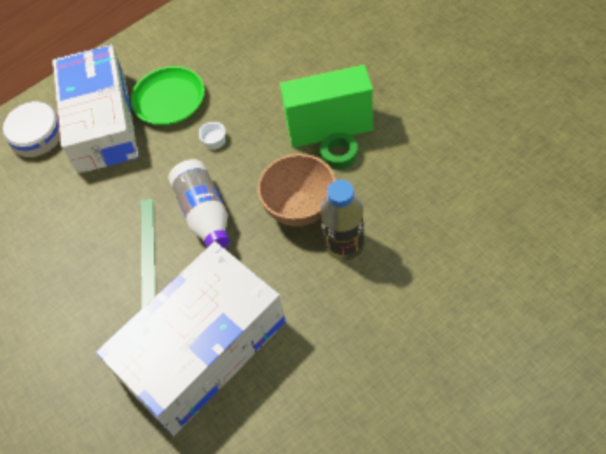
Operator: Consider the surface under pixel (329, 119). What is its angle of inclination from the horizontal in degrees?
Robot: 90
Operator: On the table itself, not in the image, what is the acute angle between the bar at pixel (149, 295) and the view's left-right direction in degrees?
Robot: 83
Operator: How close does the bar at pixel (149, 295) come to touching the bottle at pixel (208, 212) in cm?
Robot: 3.6
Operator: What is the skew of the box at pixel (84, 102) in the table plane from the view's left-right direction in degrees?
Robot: 75
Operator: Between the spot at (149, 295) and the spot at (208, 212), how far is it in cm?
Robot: 13.3
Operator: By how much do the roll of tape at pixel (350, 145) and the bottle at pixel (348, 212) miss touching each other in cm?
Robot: 9.1
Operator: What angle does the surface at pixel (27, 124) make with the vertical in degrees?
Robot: 90
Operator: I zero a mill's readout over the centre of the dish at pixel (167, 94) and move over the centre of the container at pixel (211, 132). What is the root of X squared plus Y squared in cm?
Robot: 10.8
